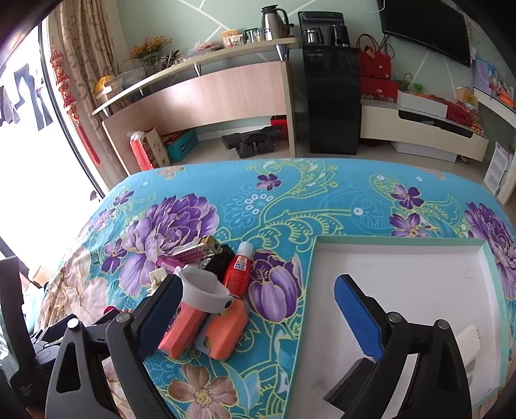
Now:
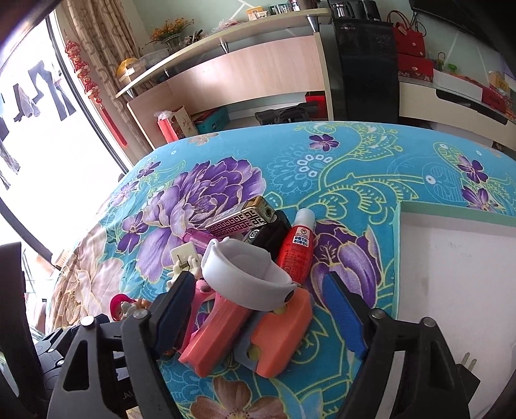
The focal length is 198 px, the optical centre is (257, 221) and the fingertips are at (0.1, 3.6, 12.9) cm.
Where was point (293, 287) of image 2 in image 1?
[230, 298]
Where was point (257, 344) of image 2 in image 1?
[209, 337]
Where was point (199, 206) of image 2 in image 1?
[168, 236]
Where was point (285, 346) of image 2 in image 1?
[228, 338]
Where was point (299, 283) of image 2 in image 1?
[237, 296]
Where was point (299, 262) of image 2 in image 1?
[238, 281]
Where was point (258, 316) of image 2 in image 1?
[210, 318]
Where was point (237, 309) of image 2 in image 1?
[195, 312]
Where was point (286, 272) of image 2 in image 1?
[227, 288]
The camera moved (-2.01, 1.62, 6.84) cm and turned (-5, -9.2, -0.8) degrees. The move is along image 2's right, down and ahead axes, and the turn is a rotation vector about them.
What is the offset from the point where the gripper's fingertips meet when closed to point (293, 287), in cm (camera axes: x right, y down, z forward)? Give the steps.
Match in image 1: (230, 298)
Lens distortion: too large to triangulate
Depth: about 11.9 cm
Right of the camera: about 2.3 cm
Down from the camera: about 4.2 cm
From the fingertips = (right, down, depth) - fingertips = (2.3, 4.2, 11.9) - (0.1, 3.6, 12.9) = (2.2, 0.6, -1.0) cm
Is that point where the fingertips would close? maybe
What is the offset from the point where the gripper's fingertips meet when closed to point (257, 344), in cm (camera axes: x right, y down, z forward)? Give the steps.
Match in image 1: (209, 337)
Lens distortion: too large to triangulate
Depth: about 11.5 cm
Right of the camera: about 0.0 cm
Down from the camera: about 8.2 cm
From the fingertips = (right, down, depth) - fingertips = (0.0, 8.2, 11.5) - (0.1, 3.6, 12.9) = (-0.1, 4.6, -1.4) cm
Is that point where the fingertips would close? no
